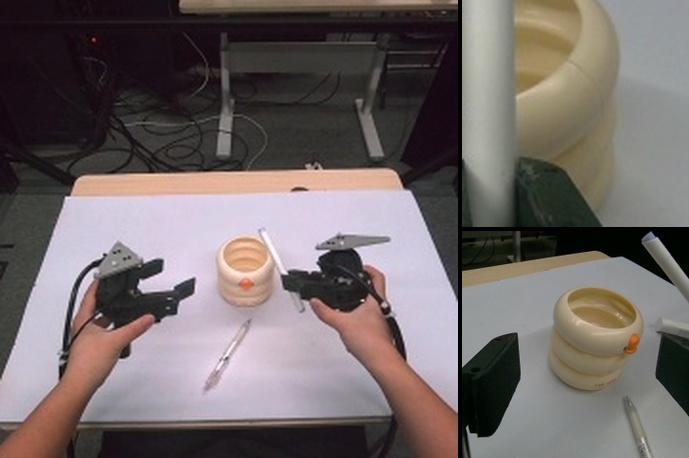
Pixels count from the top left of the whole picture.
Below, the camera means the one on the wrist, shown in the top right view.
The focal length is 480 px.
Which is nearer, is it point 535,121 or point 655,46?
point 535,121

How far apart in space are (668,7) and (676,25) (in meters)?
0.017

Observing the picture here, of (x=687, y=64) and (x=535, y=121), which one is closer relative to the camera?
(x=535, y=121)

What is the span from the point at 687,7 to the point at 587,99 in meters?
0.183

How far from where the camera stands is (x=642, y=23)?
326 millimetres

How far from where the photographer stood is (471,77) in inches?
3.51

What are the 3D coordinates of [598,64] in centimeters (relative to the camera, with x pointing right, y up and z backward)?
(0.7, 1.7, -17.4)

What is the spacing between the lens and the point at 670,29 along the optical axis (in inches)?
12.60

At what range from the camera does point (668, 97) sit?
0.284 meters

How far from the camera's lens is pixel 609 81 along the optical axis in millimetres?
179

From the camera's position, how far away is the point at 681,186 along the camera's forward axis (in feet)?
0.806

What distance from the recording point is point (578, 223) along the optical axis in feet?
0.244

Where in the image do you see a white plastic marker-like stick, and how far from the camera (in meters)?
(487, 49), 0.090 meters

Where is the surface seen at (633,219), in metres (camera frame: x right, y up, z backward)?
(0.026, -0.050, -0.234)

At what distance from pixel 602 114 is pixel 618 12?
163mm

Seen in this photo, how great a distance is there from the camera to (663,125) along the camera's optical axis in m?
0.271

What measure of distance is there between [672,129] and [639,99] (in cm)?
2.7
